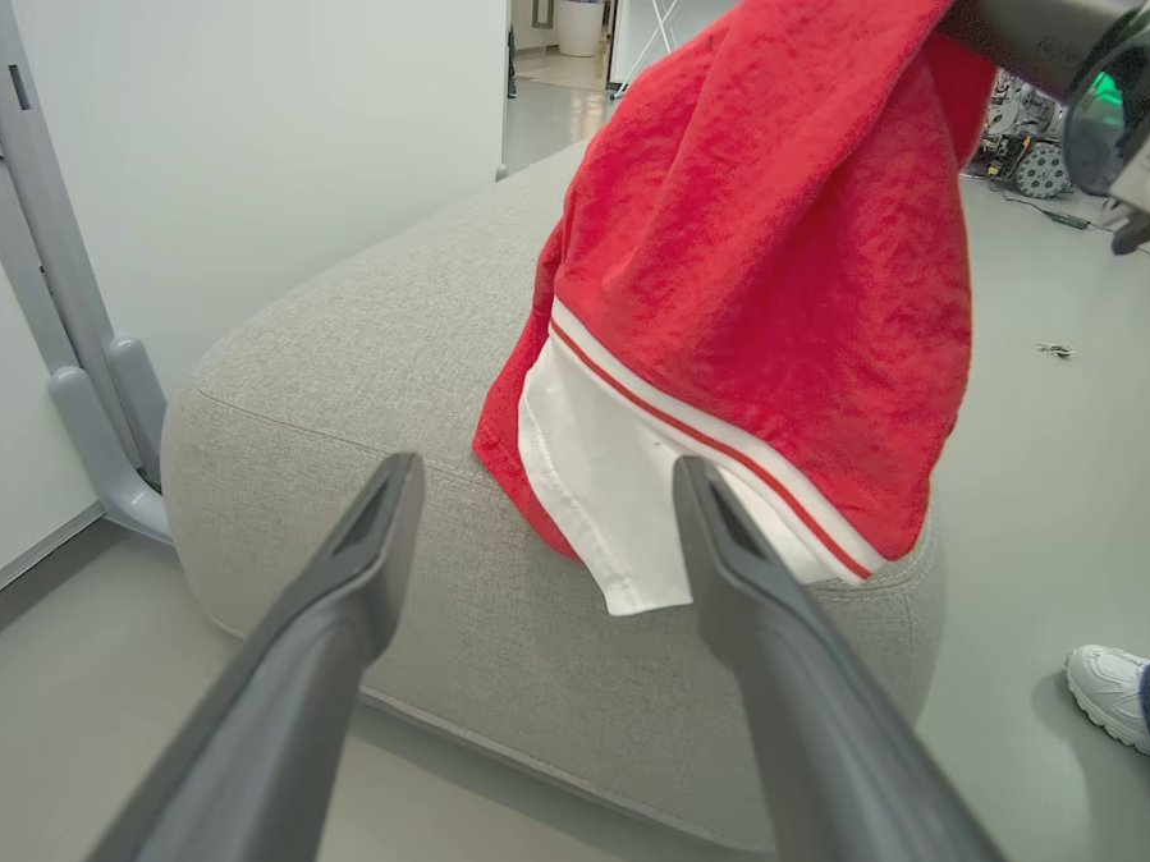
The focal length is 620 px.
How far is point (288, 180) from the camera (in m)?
0.826
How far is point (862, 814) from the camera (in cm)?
5.6
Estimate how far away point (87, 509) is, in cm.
67.4
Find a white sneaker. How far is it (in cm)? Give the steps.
Position in the image: (1107, 692)
Edge pixels: (1106, 646), (1113, 736)
Apparent size = √((1113 - 1106)² + (736 - 646)²) = 90 px
True size ≈ 9.2 cm
Distance from the camera = focal length × true size / apparent size = 620 × 9.2 / 90 = 63.4 cm
